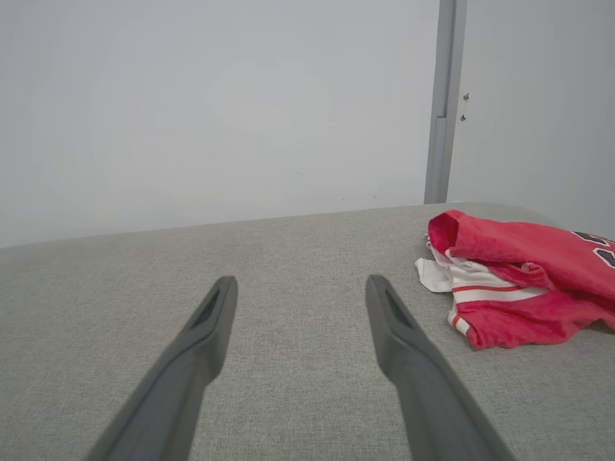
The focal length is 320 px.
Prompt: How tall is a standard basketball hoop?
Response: A standard basketball rim is 10 feet, or about 3.05 metres, above the floor.

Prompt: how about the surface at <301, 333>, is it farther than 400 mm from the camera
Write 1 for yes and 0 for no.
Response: 0

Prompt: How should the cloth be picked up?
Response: Pinch a raised fold gently.

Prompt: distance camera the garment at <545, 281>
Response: approximately 253 mm

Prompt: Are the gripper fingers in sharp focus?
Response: No, the gripper fingers look blurry.

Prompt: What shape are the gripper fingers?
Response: They are long and slanted, narrowing toward rounded tips.

